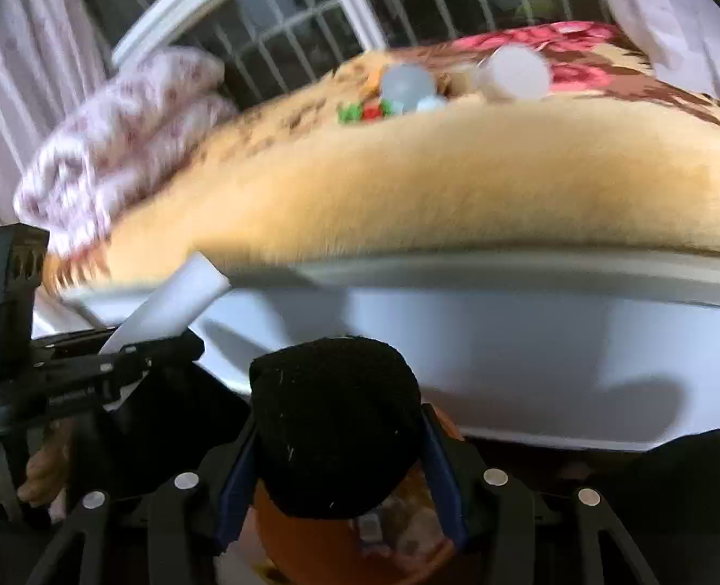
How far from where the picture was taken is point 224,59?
0.854 meters

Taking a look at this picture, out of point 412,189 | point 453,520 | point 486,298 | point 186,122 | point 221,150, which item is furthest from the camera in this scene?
point 186,122

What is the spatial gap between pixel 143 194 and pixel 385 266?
0.627 m

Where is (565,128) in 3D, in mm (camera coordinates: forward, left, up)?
(142, -113, 94)

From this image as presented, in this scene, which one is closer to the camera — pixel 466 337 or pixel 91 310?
pixel 466 337

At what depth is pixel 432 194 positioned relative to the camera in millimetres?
169

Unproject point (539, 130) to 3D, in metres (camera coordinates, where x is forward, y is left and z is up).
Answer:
(0.148, -0.099, 0.092)

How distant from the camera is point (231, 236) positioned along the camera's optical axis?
0.804 ft

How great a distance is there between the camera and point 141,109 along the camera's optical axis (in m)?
0.546

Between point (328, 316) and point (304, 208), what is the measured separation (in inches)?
5.96

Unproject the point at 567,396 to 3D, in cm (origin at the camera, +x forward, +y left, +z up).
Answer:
(29.9, -22.9, -10.5)

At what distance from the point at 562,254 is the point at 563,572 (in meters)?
0.166

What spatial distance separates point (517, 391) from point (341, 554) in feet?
1.054

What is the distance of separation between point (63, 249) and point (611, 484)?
3.870ft

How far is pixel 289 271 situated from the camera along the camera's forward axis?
265 mm

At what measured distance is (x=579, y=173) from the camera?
131 millimetres

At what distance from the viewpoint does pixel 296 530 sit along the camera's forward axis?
1.091ft

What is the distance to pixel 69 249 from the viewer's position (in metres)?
0.544

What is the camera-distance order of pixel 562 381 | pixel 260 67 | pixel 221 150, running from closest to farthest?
pixel 562 381 < pixel 221 150 < pixel 260 67

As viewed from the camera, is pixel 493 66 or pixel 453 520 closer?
pixel 453 520

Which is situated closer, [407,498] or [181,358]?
[181,358]

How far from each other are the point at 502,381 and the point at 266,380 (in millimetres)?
290

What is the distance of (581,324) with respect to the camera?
217mm
